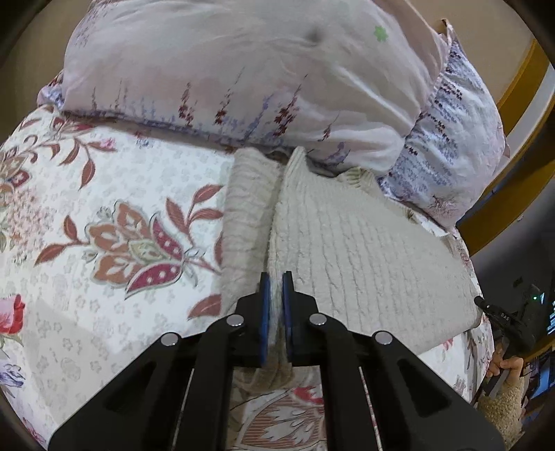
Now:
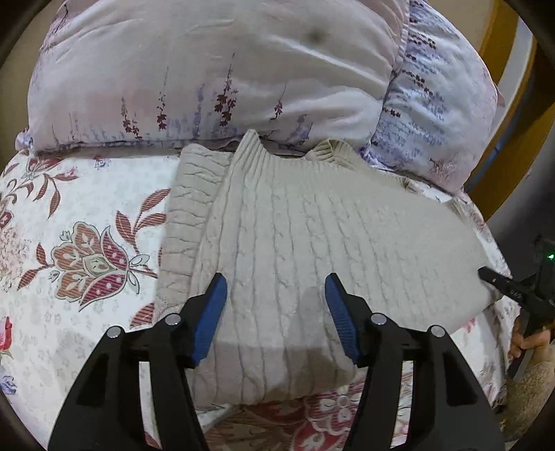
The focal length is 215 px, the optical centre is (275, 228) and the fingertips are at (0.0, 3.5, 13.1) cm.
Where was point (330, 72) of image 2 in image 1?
[375, 109]
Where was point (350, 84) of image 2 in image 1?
[386, 121]
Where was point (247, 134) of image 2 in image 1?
[297, 150]
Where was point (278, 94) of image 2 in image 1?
[330, 120]
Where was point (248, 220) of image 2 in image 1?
[303, 228]
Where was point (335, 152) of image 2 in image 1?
[361, 179]
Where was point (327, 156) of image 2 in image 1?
[355, 182]
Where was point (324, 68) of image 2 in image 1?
[372, 106]
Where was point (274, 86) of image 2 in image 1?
[330, 112]
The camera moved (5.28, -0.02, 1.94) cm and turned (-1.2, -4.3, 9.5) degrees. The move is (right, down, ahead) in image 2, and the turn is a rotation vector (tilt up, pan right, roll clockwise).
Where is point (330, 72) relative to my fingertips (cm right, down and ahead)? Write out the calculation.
Same point in image 1: (375, 109)
Lens distortion: too large to triangulate
Estimated depth ≈ 18.1 cm
Right of the camera ≈ 5.9 cm
Down from the camera ≈ -16.8 cm
Offset = (right, down, depth) − fingertips = (5.9, -16.8, 18.1) − (0.0, 3.5, 13.1) = (5.9, -20.3, 5.0) cm
If I closed now, would that point be between the fingertips? no
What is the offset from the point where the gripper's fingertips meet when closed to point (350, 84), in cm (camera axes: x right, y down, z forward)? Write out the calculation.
Same point in image 1: (386, 121)
Lens distortion: too large to triangulate
Estimated depth ≈ 20.4 cm
Right of the camera ≈ 9.0 cm
Down from the camera ≈ -17.3 cm
Offset = (right, down, depth) − fingertips = (9.0, -17.3, 20.4) − (0.0, 3.5, 13.1) = (9.0, -20.8, 7.3) cm
If I closed now, would that point be between the fingertips? no
